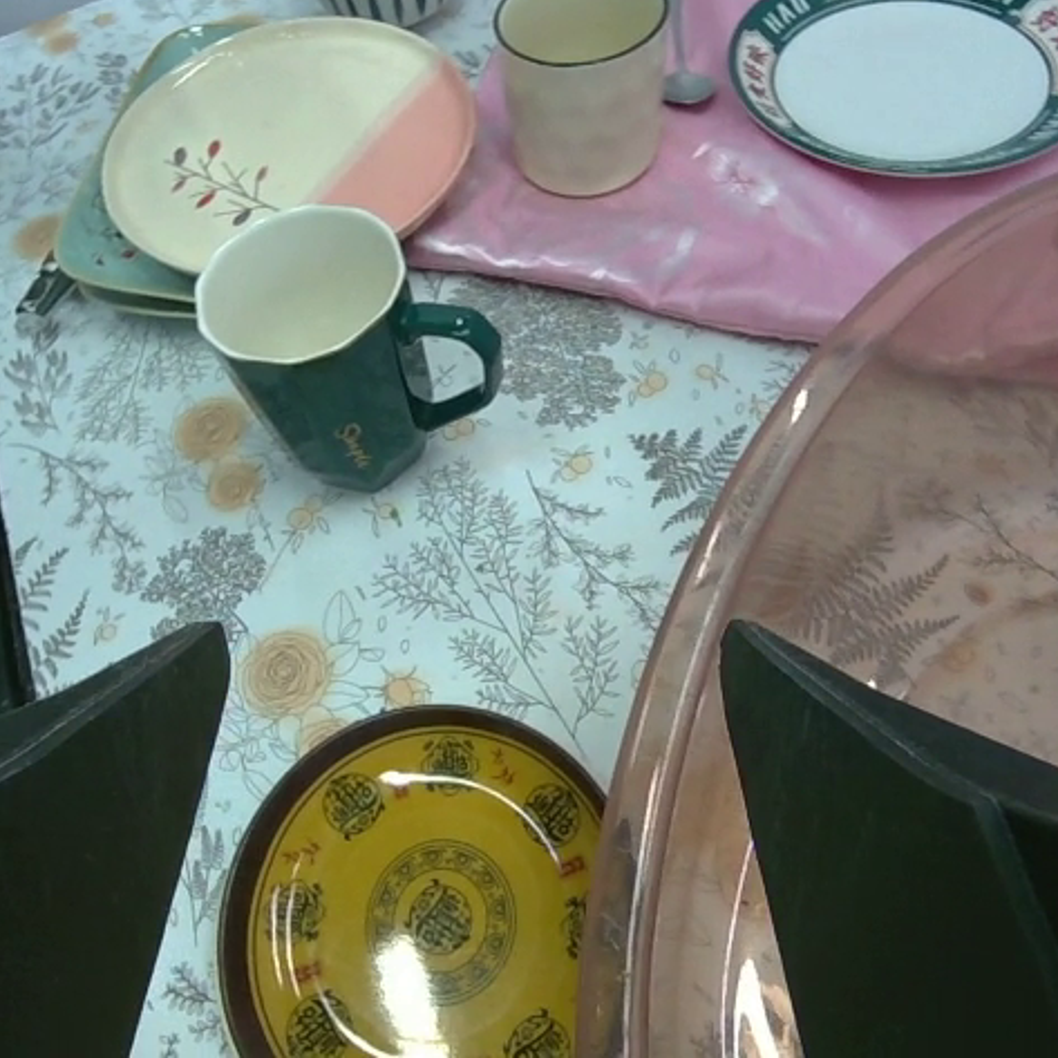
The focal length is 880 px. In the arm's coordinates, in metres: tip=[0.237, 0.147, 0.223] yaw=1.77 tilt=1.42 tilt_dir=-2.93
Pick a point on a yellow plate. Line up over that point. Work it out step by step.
Yellow plate: pixel (405, 895)
Going straight down, the gripper lands at: (543, 865)
Offset right in the picture ≈ -0.051 m
Offset up in the picture ≈ -0.009 m
Picture right, in the arm's axes = (cos(yaw), sin(yaw)) = (cos(1.77), sin(1.77)) = (-0.198, 0.980)
Picture up, in the arm's axes = (-sin(yaw), cos(yaw)) = (-0.980, -0.198)
Move = offset right · picture right + offset up · picture up = -0.051 · (-0.198, 0.980) + (-0.009) · (-0.980, -0.198) = (0.019, -0.048) m
New position = tip + move = (0.237, 0.147) + (0.019, -0.048) = (0.256, 0.099) m
Distance to move = √(0.019² + (-0.048)²) = 0.052 m
Lined up already (within 0.02 m)? 0.052 ≥ 0.02, so no
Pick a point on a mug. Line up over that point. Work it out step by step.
Mug: pixel (307, 309)
Going straight down, the gripper lands at: (543, 865)
Offset right in the picture ≈ -0.080 m
Offset up in the picture ≈ 0.191 m
Picture right, in the arm's axes = (cos(yaw), sin(yaw)) = (cos(1.77), sin(1.77)) = (-0.198, 0.980)
Picture up, in the arm's axes = (-sin(yaw), cos(yaw)) = (-0.980, -0.198)
Move = offset right · picture right + offset up · picture up = -0.080 · (-0.198, 0.980) + 0.191 · (-0.980, -0.198) = (-0.171, -0.116) m
New position = tip + move = (0.237, 0.147) + (-0.171, -0.116) = (0.066, 0.031) m
Distance to move = √((-0.171)² + (-0.116)²) = 0.207 m
Lined up already (within 0.02 m)? 0.207 ≥ 0.02, so no
